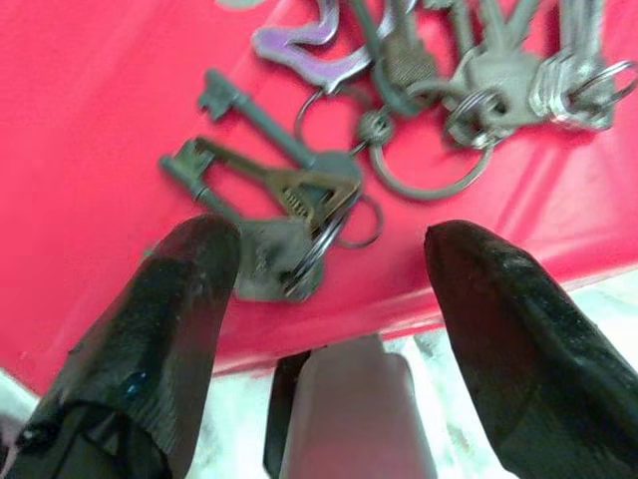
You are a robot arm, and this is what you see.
Please tell me the depth of pixel (x=381, y=210) as seen from the camera. Use cm.
About 11.5 cm.
Work out how far pixel (x=371, y=451) is from pixel (x=24, y=357). Use cm.
About 14.1 cm.
Note to self: check how much farther pixel (x=208, y=458) is from the camera than pixel (x=24, y=357). Use cm.
About 48.3 cm.
